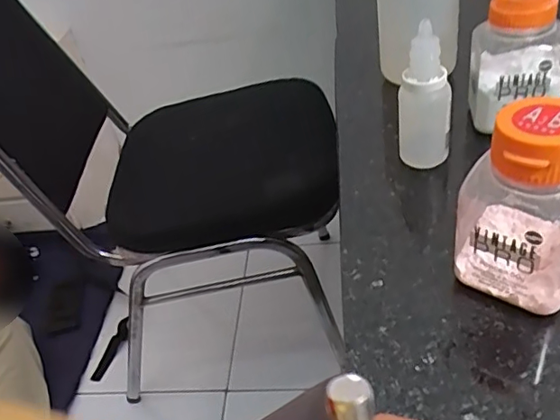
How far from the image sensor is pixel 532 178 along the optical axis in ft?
0.58

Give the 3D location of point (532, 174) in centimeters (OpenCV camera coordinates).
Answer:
(8.1, -1.1, 17.5)

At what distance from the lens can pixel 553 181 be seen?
175 millimetres

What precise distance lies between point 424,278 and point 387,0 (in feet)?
0.62

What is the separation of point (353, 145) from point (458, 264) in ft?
0.38

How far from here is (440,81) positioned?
0.26m

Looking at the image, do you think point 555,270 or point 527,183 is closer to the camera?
point 527,183

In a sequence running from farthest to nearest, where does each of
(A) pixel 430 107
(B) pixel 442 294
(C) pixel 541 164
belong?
(A) pixel 430 107 > (B) pixel 442 294 > (C) pixel 541 164

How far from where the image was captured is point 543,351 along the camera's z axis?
0.20 m

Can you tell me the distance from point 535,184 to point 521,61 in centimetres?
14.4

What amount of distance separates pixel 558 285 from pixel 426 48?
11.7cm

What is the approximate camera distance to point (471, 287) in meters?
0.22

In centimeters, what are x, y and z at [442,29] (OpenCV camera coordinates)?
(9.6, -10.7, 32.1)

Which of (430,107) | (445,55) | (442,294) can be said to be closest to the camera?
(442,294)

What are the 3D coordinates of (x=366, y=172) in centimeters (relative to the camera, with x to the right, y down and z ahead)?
(4.7, -2.0, 29.3)

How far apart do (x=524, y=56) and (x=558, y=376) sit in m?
0.18

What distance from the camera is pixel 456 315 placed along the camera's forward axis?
211 millimetres

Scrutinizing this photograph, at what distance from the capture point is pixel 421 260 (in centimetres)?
23.5

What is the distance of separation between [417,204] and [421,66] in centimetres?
6.5

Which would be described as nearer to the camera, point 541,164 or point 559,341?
point 541,164

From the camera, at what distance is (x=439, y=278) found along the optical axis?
224 mm

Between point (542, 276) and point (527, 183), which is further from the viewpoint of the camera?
point (542, 276)

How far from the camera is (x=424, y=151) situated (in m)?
0.28
